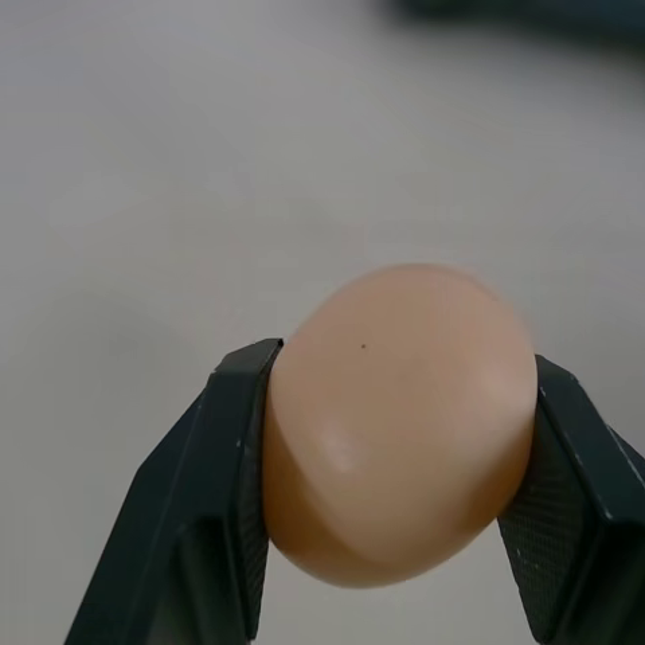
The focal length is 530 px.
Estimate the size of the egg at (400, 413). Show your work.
Physical size ~ 4.6 cm
Endpoints: (400, 266), (400, 579)
Size in the image = 579 - 266 = 313 px
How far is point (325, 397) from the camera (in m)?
0.070
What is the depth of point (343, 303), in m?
0.081
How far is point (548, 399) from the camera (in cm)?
7.3
